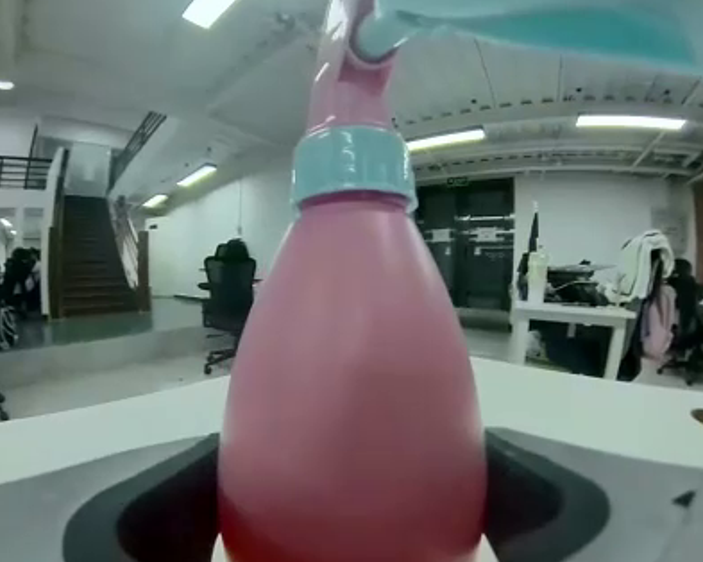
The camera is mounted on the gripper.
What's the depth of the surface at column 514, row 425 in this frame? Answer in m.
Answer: 0.23 metres.
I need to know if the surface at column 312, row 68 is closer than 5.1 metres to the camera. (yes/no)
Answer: Yes.
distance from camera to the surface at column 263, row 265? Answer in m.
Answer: 3.67 metres.
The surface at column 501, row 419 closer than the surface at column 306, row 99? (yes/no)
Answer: Yes.
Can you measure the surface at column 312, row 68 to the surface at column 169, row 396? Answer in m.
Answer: 2.70 metres.
